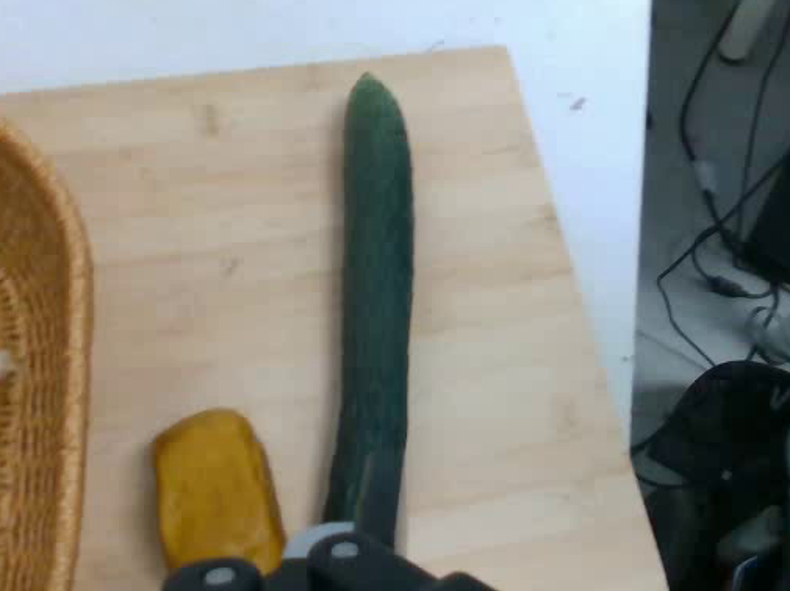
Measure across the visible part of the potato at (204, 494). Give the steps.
Real size ≈ 5.1 cm
Edges: (156, 499), (274, 487)
Size in pixels = sqrt((274 - 156)^2 + (499 - 487)^2) = 119 px
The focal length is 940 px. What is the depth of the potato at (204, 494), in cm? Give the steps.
Depth = focal length * real size / size in pixels = 940 * 5.1 / 119 = 40.3 cm
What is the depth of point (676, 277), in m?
1.27
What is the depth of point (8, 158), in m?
0.45
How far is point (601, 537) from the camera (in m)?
0.49
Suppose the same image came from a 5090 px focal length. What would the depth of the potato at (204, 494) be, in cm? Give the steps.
Depth = focal length * real size / size in pixels = 5090 * 5.1 / 119 = 218.1 cm
